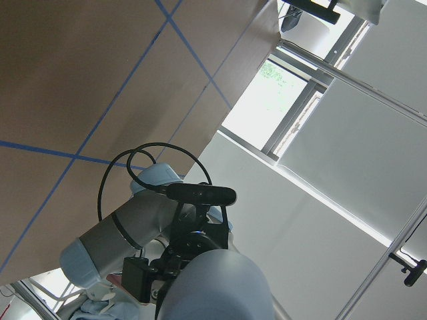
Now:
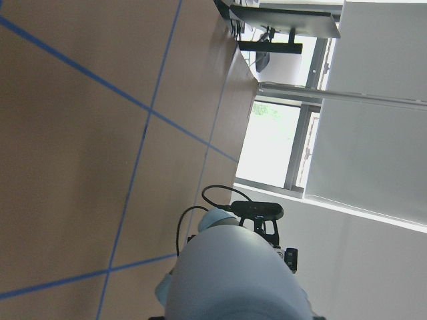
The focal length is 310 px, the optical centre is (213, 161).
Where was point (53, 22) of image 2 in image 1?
out of view
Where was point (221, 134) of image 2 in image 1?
[226, 73]
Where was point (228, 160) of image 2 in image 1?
[223, 102]
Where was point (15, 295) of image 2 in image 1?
out of view
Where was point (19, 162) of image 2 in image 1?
out of view
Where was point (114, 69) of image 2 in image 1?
out of view
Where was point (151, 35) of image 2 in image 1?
out of view
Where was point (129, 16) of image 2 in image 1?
out of view
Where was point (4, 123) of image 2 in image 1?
out of view
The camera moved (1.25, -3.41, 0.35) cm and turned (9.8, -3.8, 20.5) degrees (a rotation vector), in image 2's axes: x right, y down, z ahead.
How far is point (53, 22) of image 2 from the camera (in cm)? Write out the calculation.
Same point in image 1: out of view, so can't triangulate
Depth by eye ≈ 47.0 cm
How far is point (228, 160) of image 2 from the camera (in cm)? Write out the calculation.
Same point in image 1: (223, 102)
Lens distortion: small
Without the rotation = (223, 102) rotated by (-9.8, 3.8, -20.5) degrees = (231, 151)
Disparity in y = 151 − 160 = -9 px, too small to triangulate
Depth by eye ≈ 127.4 cm
